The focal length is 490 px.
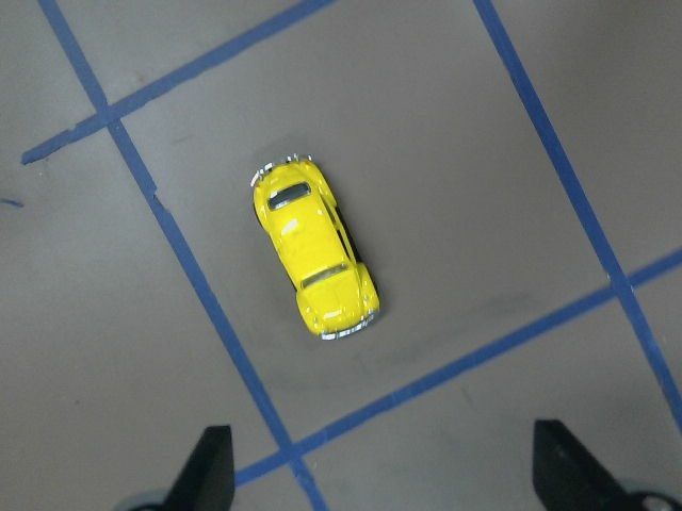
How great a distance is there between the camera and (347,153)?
0.31 m

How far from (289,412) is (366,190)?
154 millimetres

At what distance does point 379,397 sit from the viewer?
321 millimetres

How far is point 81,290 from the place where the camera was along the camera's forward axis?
0.32m

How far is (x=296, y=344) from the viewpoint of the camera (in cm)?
32.1

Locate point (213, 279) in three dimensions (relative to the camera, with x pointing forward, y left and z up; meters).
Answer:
(0.319, 0.087, -0.018)

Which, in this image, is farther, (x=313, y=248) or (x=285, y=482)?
(x=285, y=482)

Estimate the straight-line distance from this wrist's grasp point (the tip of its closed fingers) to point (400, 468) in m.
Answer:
0.18

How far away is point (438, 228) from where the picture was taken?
31.4 centimetres

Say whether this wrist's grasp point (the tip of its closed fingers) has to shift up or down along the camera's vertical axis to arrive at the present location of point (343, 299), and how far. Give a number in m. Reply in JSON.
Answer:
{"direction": "up", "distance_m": 0.032}

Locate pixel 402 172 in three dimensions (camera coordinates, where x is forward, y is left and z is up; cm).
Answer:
(31.2, -3.5, 5.0)

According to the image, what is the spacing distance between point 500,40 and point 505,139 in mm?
61

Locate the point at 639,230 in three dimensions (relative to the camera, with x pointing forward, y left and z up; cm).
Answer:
(31.2, -18.5, 1.4)

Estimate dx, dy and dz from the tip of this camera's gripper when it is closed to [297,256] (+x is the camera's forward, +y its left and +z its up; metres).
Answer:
(0.127, 0.040, 0.058)

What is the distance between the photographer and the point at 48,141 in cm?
31.4

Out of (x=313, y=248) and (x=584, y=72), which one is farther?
(x=584, y=72)

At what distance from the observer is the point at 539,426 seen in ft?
0.47

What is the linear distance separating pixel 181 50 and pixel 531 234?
9.81 inches

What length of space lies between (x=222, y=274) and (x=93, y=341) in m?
0.10

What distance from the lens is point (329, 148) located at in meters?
0.31

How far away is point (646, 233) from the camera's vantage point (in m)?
0.31

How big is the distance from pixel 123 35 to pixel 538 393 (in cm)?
35.0

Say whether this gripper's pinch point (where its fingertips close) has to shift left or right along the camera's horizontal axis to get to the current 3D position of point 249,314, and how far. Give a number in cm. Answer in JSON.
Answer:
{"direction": "left", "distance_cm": 7.4}

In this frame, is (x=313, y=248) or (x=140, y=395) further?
(x=140, y=395)

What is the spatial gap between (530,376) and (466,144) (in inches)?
6.10
